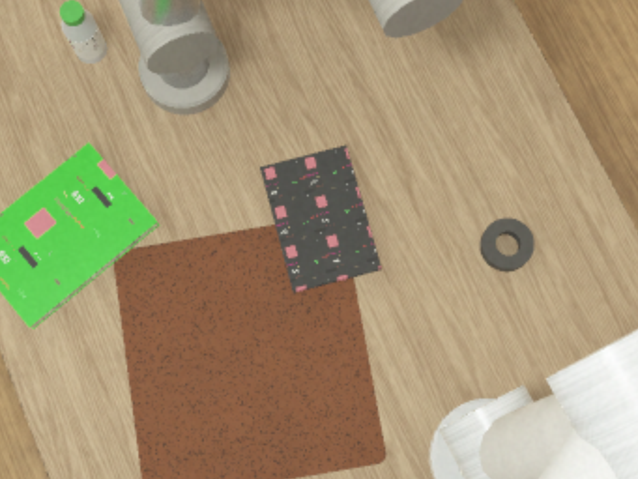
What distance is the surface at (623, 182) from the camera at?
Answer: 219 centimeters
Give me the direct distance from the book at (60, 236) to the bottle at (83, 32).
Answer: 26 centimeters
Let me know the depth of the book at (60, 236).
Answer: 132 centimeters
